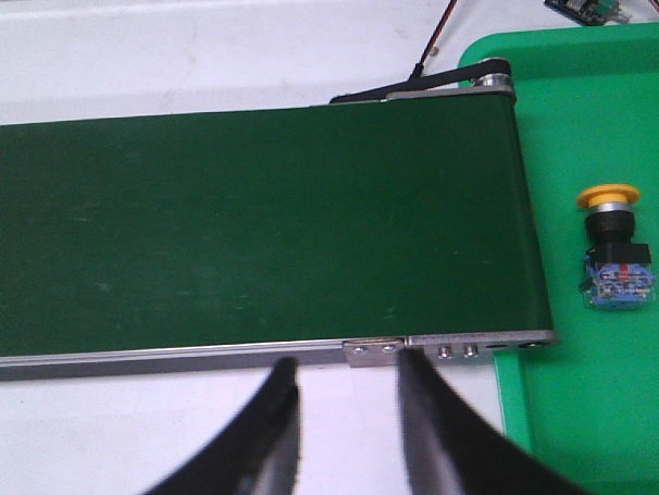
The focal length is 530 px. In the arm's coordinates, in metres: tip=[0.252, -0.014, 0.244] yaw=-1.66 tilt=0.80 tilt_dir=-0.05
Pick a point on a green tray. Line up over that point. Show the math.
Green tray: pixel (631, 425)
Where the gripper would land: (374, 461)
Gap right in the image ≈ 0.151 m
Gap up in the image ≈ 0.018 m
Image right, in the arm's axes = (cos(yaw), sin(yaw)) = (cos(-1.66), sin(-1.66)) = (-0.089, -0.996)
Image up, in the arm's axes = (-sin(yaw), cos(yaw)) = (0.996, -0.089)
Move = gap right * image right + gap up * image up = 0.151 * (-0.089, -0.996) + 0.018 * (0.996, -0.089) = (0.004, -0.152) m
Goal = tip + move = (0.252, -0.014) + (0.004, -0.152) = (0.256, -0.166) m
Length of the move = sqrt(0.004^2 + (-0.152)^2) = 0.152 m
Lined up already (within 0.02 m)? 0.152 >= 0.02, so no
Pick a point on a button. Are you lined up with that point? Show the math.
Button: pixel (611, 248)
Where the gripper would land: (374, 461)
Gap right in the image ≈ 0.149 m
Gap up in the image ≈ 0.117 m
Image right, in the arm's axes = (cos(yaw), sin(yaw)) = (cos(-1.66), sin(-1.66)) = (-0.089, -0.996)
Image up, in the arm's axes = (-sin(yaw), cos(yaw)) = (0.996, -0.089)
Move = gap right * image right + gap up * image up = 0.149 * (-0.089, -0.996) + 0.117 * (0.996, -0.089) = (0.103, -0.159) m
Goal = tip + move = (0.252, -0.014) + (0.103, -0.159) = (0.355, -0.173) m
Length of the move = sqrt(0.103^2 + (-0.159)^2) = 0.189 m
Lined up (within 0.02 m)? 0.189 >= 0.02, so no
